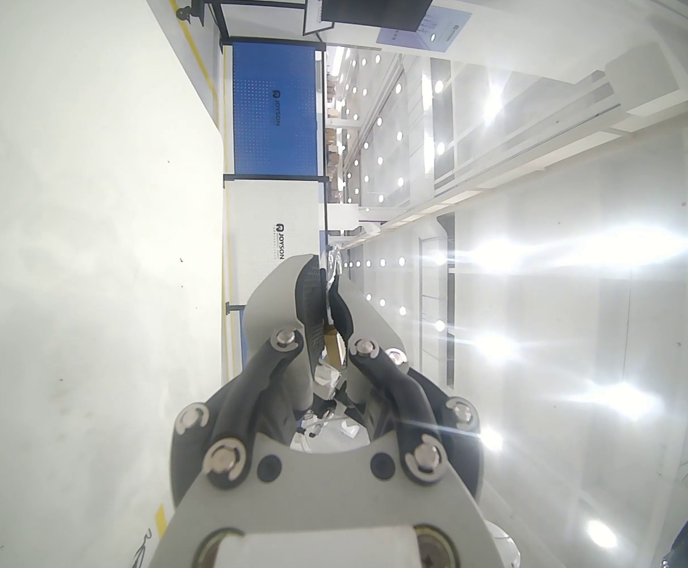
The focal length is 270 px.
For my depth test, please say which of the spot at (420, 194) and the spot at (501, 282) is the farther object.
the spot at (420, 194)
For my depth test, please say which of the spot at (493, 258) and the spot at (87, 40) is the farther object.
the spot at (493, 258)
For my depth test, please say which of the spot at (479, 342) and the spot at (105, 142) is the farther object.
the spot at (479, 342)
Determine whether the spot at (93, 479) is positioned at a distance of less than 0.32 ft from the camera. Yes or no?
no
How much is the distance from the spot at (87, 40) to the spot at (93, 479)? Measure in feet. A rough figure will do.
approximately 1 ft
